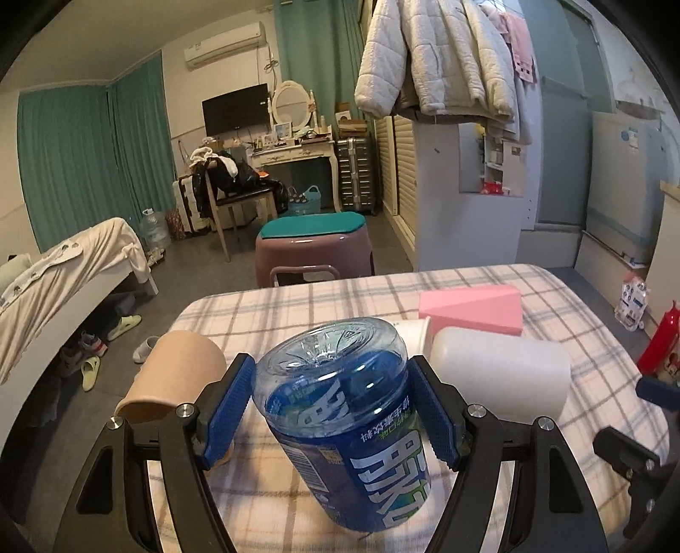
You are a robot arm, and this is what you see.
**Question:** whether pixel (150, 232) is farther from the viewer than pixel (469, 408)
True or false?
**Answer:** true

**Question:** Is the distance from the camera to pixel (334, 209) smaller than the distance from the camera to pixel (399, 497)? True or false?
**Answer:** false

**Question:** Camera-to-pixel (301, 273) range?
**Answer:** about 0.69 m

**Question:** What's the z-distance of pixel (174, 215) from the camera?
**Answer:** about 2.42 m

